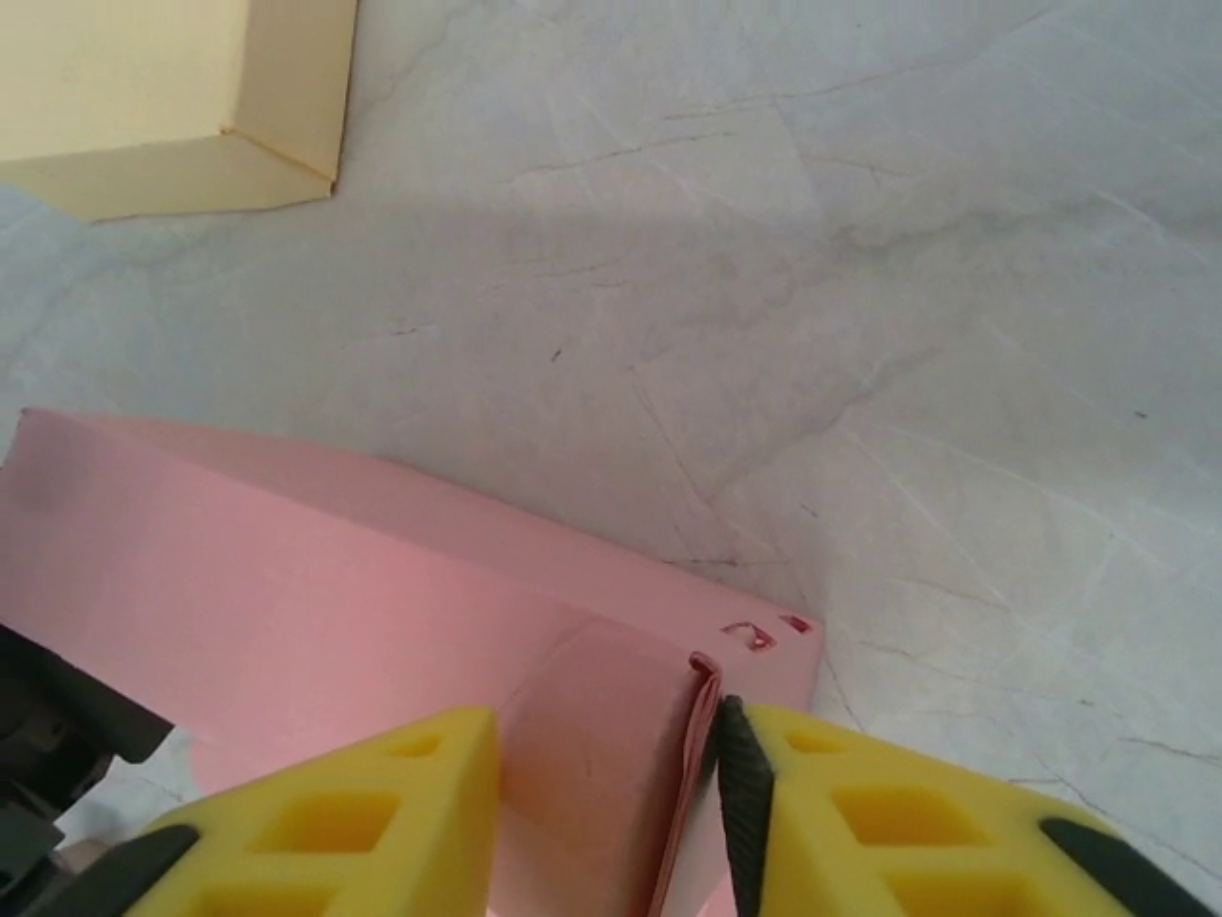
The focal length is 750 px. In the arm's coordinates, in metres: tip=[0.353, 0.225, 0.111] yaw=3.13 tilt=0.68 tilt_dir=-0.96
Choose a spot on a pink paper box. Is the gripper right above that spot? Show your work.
Pink paper box: pixel (298, 600)
Where the gripper would land: (614, 744)
Offset right in the picture ~ -0.053 m
Offset up in the picture ~ 0.015 m
Picture right, in the arm's axes = (cos(yaw), sin(yaw)) = (cos(3.13), sin(3.13)) = (-1.000, 0.012)
Picture up, in the arm's axes = (-sin(yaw), cos(yaw)) = (-0.012, -1.000)
Move = offset right * picture right + offset up * picture up = -0.053 * (-1.000, 0.012) + 0.015 * (-0.012, -1.000) = (0.053, -0.016) m
Target = tip + move = (0.353, 0.225) + (0.053, -0.016) = (0.406, 0.209) m
Distance to move = sqrt(0.053**2 + (-0.016)**2) = 0.055 m
Lined up (within 0.02 m)? 0.055 >= 0.02, so no
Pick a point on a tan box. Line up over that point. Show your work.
Tan box: pixel (142, 106)
Where the gripper would land: (614, 744)
Offset right in the picture ~ -0.190 m
Offset up in the picture ~ 0.160 m
Picture right, in the arm's axes = (cos(yaw), sin(yaw)) = (cos(3.13), sin(3.13)) = (-1.000, 0.012)
Picture up, in the arm's axes = (-sin(yaw), cos(yaw)) = (-0.012, -1.000)
Move = offset right * picture right + offset up * picture up = -0.190 * (-1.000, 0.012) + 0.160 * (-0.012, -1.000) = (0.188, -0.162) m
Target = tip + move = (0.353, 0.225) + (0.188, -0.162) = (0.541, 0.063) m
Distance to move = sqrt(0.188**2 + (-0.162)**2) = 0.248 m
Lined up before the move (within 0.02 m)? 0.248 >= 0.02, so no
